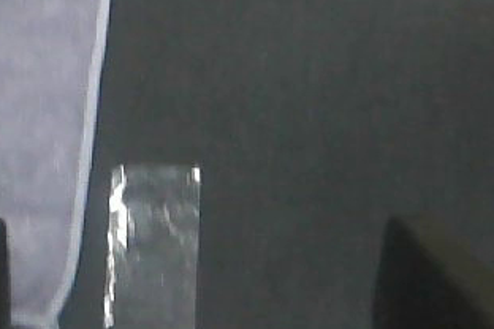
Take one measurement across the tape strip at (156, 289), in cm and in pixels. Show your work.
Actual span ≈ 4.4 cm
Opposite edges: (104, 287), (194, 291)
Apparent span = √((194 − 104)² + (291 − 287)²) = 90 px
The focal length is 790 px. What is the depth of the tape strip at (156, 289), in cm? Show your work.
Distance from the camera = focal length × actual span / apparent span = 790 × 4.4 / 90 = 38.6 cm
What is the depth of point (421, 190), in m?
0.388
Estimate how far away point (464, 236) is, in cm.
38.6
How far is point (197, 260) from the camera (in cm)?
38.8
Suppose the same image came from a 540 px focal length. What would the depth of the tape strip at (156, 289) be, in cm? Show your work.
Distance from the camera = focal length × actual span / apparent span = 540 × 4.4 / 90 = 26.4 cm
